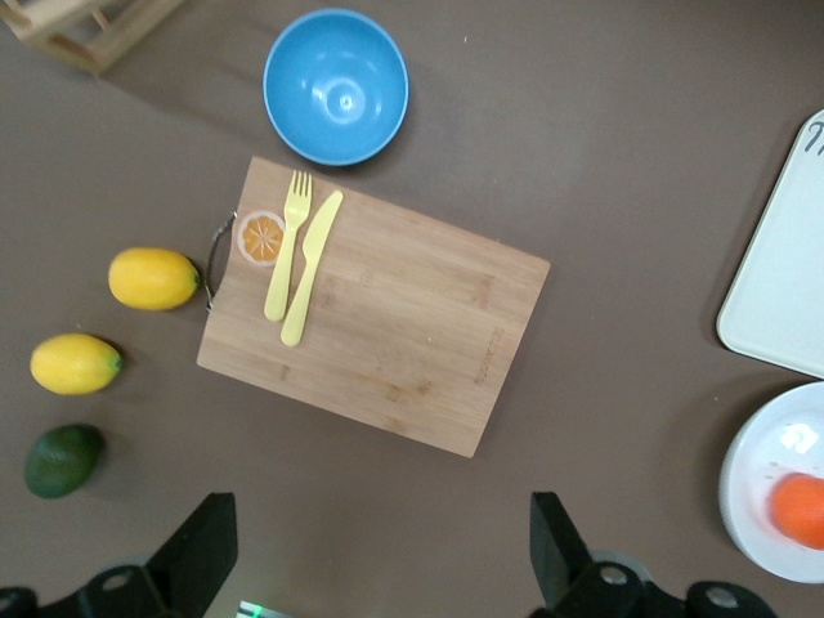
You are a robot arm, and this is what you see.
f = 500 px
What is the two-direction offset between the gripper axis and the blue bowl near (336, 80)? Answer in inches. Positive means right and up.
(-2.7, 10.4)

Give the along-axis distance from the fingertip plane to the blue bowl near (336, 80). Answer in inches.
13.8

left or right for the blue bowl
left

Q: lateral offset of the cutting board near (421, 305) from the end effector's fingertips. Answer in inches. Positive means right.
0.6

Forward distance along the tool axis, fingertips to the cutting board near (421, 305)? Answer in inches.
14.7

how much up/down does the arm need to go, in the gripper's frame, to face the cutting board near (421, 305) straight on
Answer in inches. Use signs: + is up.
1.5

